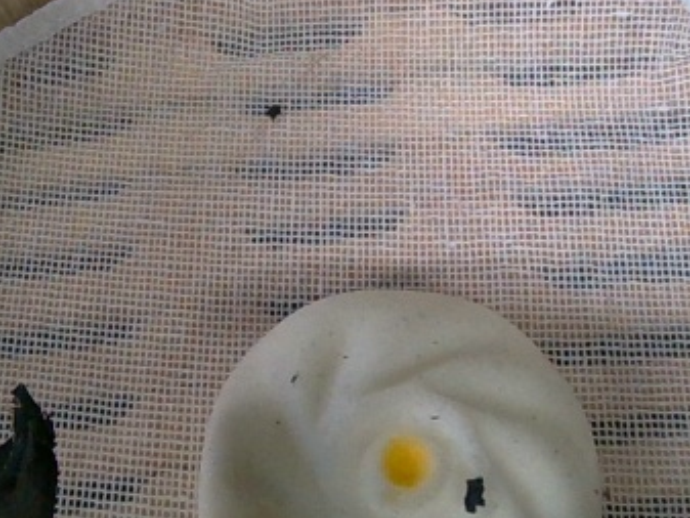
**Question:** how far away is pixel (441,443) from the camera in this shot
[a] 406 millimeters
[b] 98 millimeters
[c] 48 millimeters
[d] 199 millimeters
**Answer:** [b] 98 millimeters

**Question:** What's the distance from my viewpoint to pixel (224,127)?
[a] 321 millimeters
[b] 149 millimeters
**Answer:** [b] 149 millimeters

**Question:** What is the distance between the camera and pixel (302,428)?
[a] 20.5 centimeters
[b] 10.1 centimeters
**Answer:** [b] 10.1 centimeters

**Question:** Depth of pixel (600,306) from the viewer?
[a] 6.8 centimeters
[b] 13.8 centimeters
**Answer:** [b] 13.8 centimeters

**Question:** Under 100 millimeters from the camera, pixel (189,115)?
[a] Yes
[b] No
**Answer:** [b] No

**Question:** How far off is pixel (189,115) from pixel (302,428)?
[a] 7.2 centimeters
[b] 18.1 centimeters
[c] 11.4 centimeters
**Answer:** [a] 7.2 centimeters

